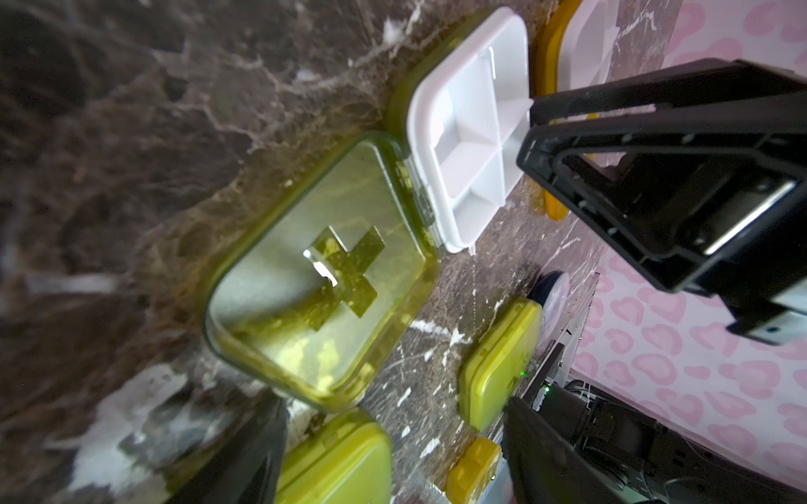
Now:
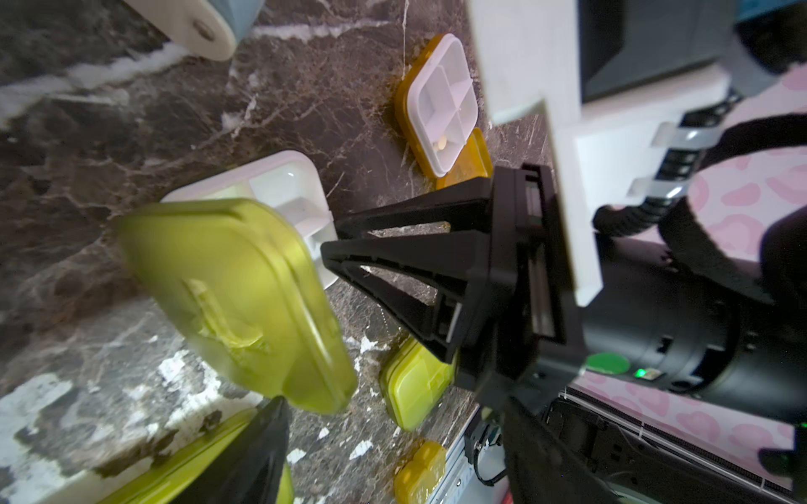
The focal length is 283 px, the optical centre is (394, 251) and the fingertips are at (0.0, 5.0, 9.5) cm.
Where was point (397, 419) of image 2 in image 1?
[466, 416]
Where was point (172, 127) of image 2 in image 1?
[333, 26]
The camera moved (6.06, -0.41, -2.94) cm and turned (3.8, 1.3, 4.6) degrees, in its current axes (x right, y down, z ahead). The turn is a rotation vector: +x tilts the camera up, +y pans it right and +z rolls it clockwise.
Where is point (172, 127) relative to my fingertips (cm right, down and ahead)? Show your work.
Same point in image 1: (333, 26)
Lens distortion: small
With the camera's turn undone = (333, 26) rotated by (-3.8, -1.3, -4.6) degrees = (313, 59)
Shift in x = 313 - 172 = 141 px
Pixels from centre = 313 - 394 = -81 px
Depth = (focal length * move right - pixels from centre * move ahead) / shift = (283 * 6.06 - (-81) * (-2.94)) / 141 = (1714.98 - 238.14) / 141 = 1476.84 / 141 = 10.5 cm
Right of the camera ≈ -8.3 cm
Down from the camera ≈ -4.3 cm
Offset = (right, down, depth) - fingertips = (-8.3, -4.3, 10.5) - (0.0, 5.0, 9.5) = (-8.3, -9.3, 1.0) cm
Between the fingers? no
